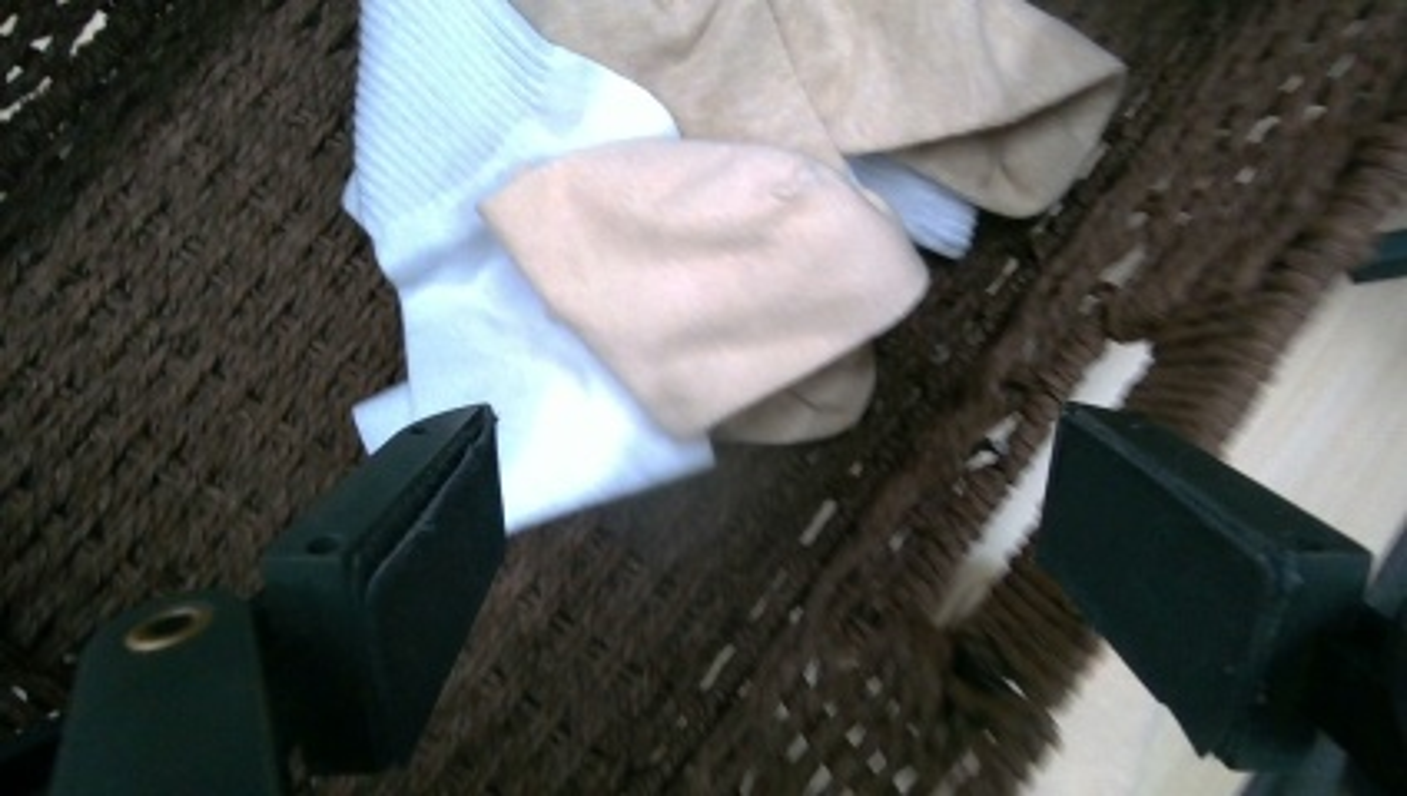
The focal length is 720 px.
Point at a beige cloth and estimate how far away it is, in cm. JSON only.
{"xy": [705, 250], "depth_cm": 17.2}
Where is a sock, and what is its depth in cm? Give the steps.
Position in the image: (930, 207)
Endpoints: (848, 160), (969, 241)
Size in the image = √((969 − 848)² + (241 − 160)²) = 146 px
Actual size ≈ 4.4 cm
Depth = focal length × actual size / size in the image = 720 × 4.4 / 146 = 21.7 cm
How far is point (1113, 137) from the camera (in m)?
0.234
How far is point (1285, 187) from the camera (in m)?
0.143
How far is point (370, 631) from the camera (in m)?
0.063
